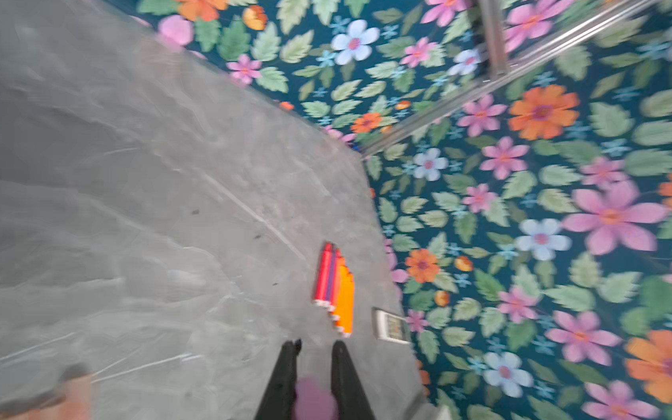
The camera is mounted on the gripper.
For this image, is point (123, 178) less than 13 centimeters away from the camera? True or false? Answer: False
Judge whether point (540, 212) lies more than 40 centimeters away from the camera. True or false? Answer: True
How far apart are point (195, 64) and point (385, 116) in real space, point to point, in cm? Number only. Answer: 50.5
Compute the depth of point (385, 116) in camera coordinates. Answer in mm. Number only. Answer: 754
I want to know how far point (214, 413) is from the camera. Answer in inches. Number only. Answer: 10.8
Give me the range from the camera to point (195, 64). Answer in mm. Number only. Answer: 398
